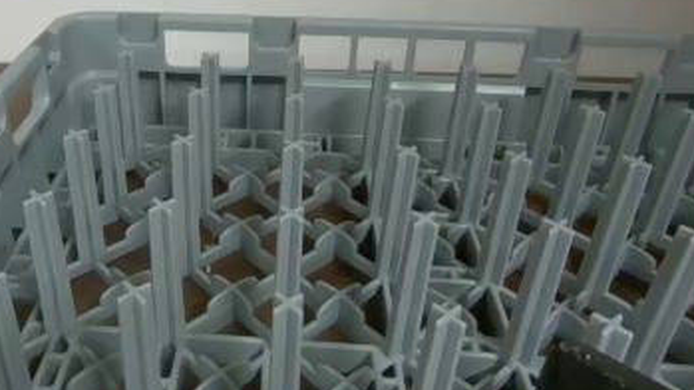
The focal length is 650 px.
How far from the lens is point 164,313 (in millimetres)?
290

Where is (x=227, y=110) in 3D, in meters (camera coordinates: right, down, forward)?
(-0.087, -0.061, 0.458)

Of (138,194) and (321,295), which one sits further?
(138,194)

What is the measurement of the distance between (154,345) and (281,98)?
260 millimetres

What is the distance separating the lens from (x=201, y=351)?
30.6 cm

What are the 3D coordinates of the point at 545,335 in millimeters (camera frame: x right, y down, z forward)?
(92, 66, 333)

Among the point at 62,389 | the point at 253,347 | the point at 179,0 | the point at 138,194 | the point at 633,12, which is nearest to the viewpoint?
the point at 62,389

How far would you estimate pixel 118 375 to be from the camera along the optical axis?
28.1 centimetres

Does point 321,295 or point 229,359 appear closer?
point 229,359

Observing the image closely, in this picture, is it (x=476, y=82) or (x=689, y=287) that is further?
(x=476, y=82)

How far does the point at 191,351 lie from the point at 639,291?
0.25m

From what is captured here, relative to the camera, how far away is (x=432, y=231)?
0.27 m

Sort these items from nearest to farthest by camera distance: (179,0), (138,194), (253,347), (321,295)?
(253,347) → (321,295) → (138,194) → (179,0)

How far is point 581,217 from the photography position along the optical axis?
0.44m

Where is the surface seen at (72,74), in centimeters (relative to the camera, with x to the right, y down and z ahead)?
(-19.0, -8.3, 42.0)

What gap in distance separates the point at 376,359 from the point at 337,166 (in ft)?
0.58

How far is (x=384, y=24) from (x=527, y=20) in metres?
0.25

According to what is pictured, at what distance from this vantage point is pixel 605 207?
0.35 metres

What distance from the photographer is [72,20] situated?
410mm

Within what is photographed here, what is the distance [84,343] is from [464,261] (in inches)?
8.51

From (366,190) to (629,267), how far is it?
0.16 meters

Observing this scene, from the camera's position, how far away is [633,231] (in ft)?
1.42

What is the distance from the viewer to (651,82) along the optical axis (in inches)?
17.57
